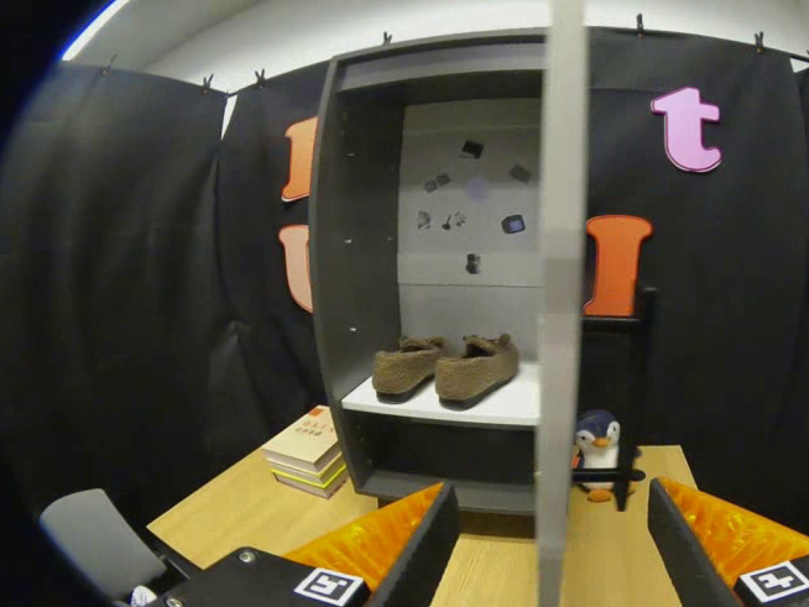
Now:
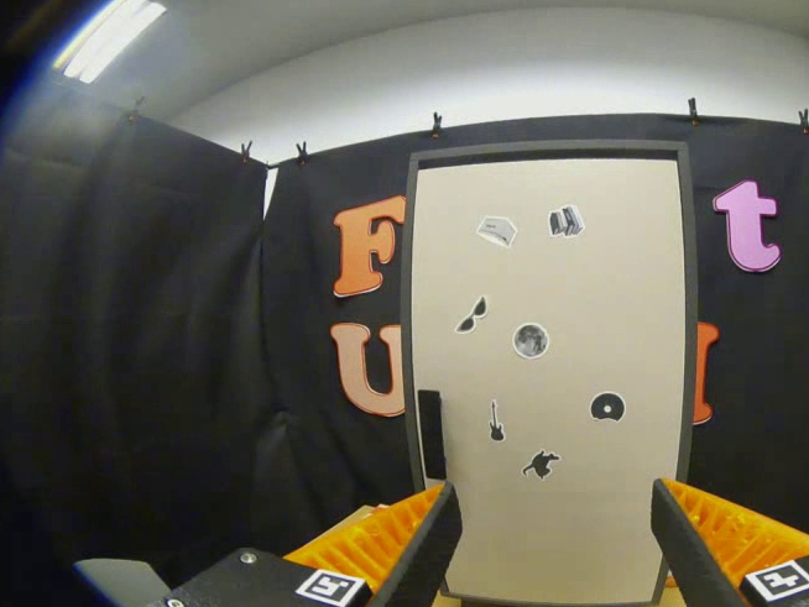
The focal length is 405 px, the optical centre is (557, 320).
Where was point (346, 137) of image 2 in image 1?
[302, 61]
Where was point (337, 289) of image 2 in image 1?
[284, 195]
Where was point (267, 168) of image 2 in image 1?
[227, 96]
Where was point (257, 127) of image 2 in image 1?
[222, 63]
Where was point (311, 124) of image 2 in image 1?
[272, 54]
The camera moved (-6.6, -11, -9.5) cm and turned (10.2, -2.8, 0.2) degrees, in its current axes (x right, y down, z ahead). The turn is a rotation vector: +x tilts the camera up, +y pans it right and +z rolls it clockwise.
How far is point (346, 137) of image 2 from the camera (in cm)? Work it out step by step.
Match in image 1: (302, 61)
Lens distortion: too large to triangulate
Depth ≈ 126.0 cm
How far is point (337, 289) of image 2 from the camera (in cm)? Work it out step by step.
Match in image 1: (284, 195)
Lens distortion: too large to triangulate
Depth ≈ 113.0 cm
